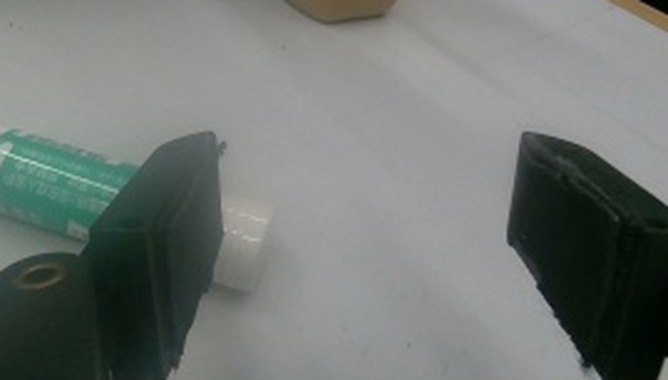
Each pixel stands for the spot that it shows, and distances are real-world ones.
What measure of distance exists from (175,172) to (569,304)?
6.4 cm

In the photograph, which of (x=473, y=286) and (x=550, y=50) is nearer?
(x=473, y=286)

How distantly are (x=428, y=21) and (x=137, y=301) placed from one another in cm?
27.8

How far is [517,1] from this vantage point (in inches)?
14.21

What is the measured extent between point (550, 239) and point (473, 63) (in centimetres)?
21.6

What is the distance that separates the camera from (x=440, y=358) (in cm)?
16.2

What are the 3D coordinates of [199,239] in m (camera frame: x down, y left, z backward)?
(0.008, 0.022, -0.088)

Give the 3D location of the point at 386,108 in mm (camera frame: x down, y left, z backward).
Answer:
(-37, -24, -243)

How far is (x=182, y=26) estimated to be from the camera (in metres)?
0.255

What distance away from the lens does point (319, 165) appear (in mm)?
208

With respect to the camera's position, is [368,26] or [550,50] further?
[550,50]

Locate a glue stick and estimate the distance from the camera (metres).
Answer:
(33, 185), 0.148 metres

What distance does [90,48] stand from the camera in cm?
22.9

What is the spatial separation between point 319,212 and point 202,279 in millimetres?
103

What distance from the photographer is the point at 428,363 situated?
160mm

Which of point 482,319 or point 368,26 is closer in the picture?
point 482,319

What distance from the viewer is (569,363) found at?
17.0cm

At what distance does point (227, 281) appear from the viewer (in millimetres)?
152
